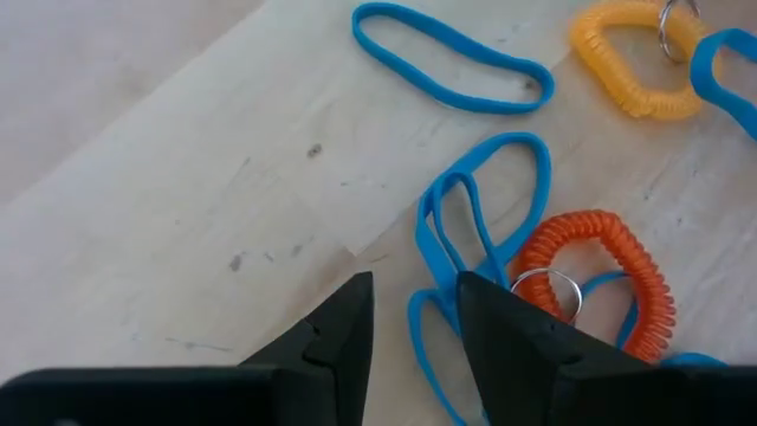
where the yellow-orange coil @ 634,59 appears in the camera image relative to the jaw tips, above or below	above
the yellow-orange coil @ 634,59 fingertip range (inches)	5.0
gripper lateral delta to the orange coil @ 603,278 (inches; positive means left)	-2.6
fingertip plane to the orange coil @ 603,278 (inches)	0.8
